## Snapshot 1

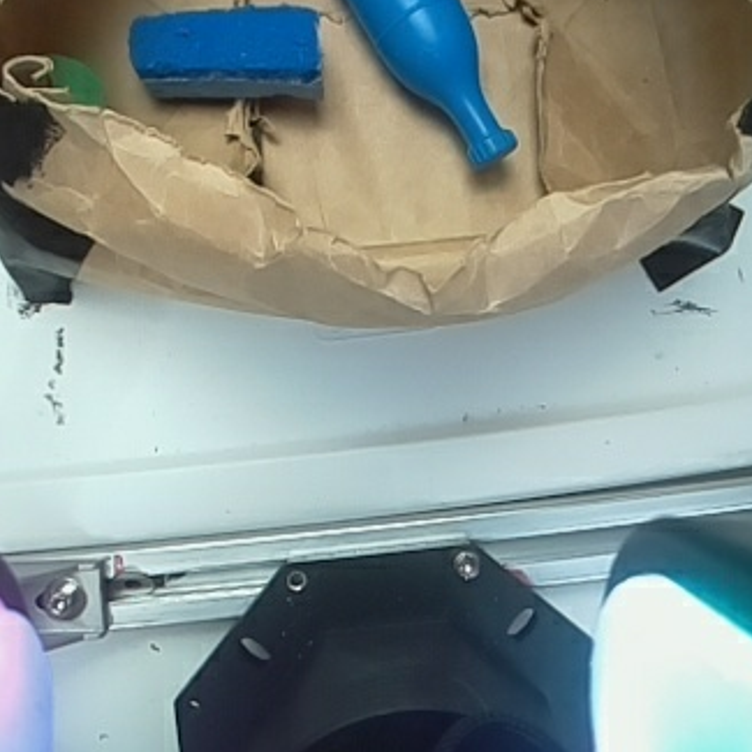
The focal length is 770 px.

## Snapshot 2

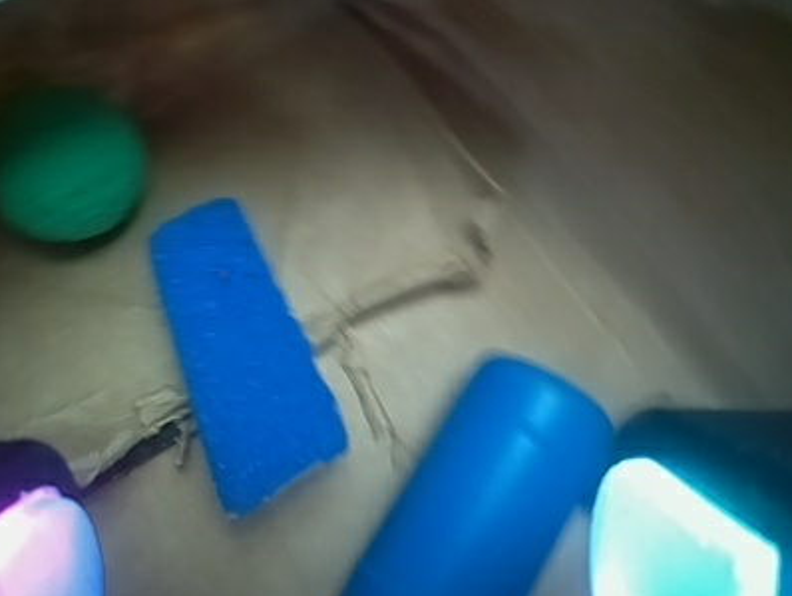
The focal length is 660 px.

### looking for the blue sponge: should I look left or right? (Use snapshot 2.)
left

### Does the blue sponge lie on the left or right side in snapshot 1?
left

